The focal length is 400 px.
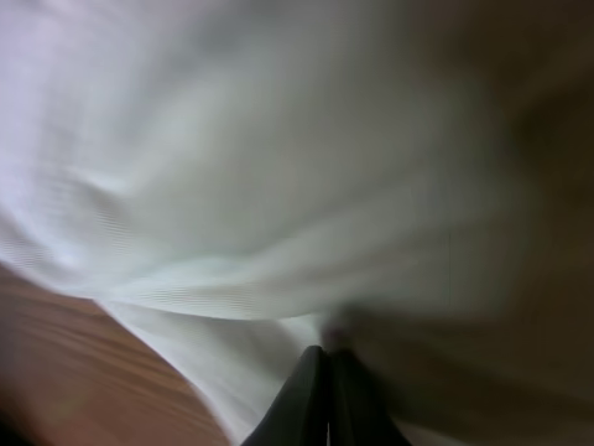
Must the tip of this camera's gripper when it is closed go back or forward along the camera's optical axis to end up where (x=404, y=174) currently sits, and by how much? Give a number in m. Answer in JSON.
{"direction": "forward", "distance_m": 0.021}

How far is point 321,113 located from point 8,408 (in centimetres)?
39.6

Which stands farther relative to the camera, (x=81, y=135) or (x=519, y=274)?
(x=81, y=135)

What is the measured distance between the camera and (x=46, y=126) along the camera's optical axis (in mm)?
194

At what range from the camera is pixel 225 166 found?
0.145 m

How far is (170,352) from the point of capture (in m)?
0.201

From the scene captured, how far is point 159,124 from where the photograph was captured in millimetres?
155

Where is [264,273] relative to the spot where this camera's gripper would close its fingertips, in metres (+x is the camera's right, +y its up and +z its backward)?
(-0.019, 0.016, -0.054)

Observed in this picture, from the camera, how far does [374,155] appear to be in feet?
0.386

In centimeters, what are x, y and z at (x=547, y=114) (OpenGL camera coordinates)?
(6.3, 2.7, -9.6)

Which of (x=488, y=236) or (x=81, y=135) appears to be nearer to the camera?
(x=488, y=236)

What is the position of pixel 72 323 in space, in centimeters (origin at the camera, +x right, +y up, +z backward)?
(-13.6, -6.2, -25.5)

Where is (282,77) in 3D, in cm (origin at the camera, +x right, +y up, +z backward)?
(-0.4, 4.5, -12.3)

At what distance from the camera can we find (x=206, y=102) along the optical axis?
0.140 m

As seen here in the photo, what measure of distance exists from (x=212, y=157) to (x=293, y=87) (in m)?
0.042

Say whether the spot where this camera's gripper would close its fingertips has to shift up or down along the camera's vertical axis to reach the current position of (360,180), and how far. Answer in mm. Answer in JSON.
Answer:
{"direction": "up", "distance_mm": 48}

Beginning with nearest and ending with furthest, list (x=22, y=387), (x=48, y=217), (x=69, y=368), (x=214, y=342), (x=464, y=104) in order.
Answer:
(x=464, y=104) < (x=214, y=342) < (x=48, y=217) < (x=69, y=368) < (x=22, y=387)

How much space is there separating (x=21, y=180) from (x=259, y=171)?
0.153 meters

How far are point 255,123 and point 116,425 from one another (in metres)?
0.244

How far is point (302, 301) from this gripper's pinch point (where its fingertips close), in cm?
5.1

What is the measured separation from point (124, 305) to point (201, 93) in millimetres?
119

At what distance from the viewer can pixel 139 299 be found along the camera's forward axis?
19.5 centimetres

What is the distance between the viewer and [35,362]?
302 millimetres

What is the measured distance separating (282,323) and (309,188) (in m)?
0.056

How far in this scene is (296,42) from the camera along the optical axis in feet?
0.387

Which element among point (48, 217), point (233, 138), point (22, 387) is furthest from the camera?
point (22, 387)

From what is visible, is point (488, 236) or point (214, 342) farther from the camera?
point (214, 342)
